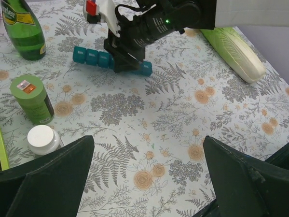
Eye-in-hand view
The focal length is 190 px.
Test item: indicate whether the canister @ (x=31, y=99) is located left or right of the gripper.
left

How far are the tips of the gripper jaws from the white-capped jar @ (x=44, y=140) (inches)? Digits only.
9.1

tcp to the canister @ (x=31, y=99) along the approach axis, how far
(in inches) Digits only.
5.5

